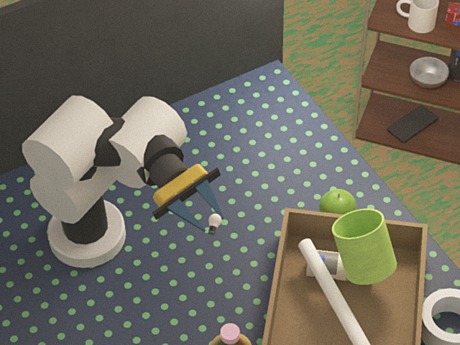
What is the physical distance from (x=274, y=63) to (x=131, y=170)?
610 mm

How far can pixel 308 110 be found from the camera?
7.264 ft

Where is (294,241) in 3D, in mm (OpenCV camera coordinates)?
(121, 129, 1995)

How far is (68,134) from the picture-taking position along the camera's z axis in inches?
68.77

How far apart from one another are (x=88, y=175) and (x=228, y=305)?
0.345 metres

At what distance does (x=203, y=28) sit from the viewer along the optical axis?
83.70 inches

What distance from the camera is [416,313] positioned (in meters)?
1.825

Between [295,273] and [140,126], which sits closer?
[140,126]

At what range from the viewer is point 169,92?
2206 millimetres

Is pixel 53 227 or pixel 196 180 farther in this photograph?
pixel 53 227

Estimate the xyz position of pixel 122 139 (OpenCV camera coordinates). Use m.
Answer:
(-0.180, -0.056, 1.777)

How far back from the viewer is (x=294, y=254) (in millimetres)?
1975

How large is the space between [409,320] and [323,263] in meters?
0.183

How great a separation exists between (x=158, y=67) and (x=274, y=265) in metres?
0.478

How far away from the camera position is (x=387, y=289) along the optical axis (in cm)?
192.1

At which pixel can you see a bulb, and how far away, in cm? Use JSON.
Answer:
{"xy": [213, 223], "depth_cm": 170.9}

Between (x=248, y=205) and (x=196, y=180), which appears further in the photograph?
(x=248, y=205)

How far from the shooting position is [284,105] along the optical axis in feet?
7.299
